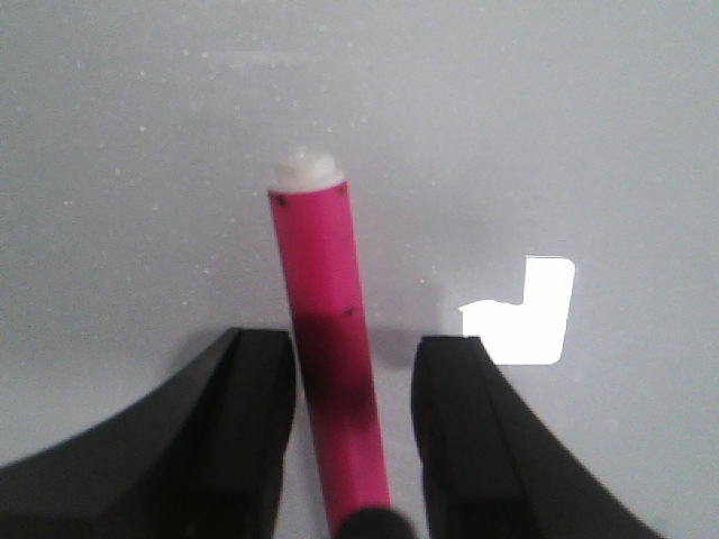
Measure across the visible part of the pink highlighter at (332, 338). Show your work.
Real span ≈ 1.5 cm
Edges: (297, 344), (366, 333)
Span in the image = √((366 − 297)² + (344 − 333)²) = 70 px
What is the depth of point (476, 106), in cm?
11.7
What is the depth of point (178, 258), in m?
0.120
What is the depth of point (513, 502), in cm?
7.1
